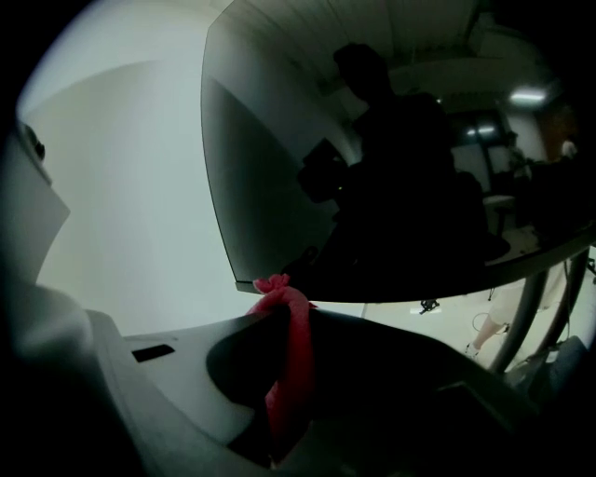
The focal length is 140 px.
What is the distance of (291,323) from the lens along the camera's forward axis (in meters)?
0.098

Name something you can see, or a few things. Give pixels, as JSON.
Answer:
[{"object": "cloth", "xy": [291, 359]}]

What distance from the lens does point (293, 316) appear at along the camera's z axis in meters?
0.100

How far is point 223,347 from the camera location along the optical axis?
0.049m
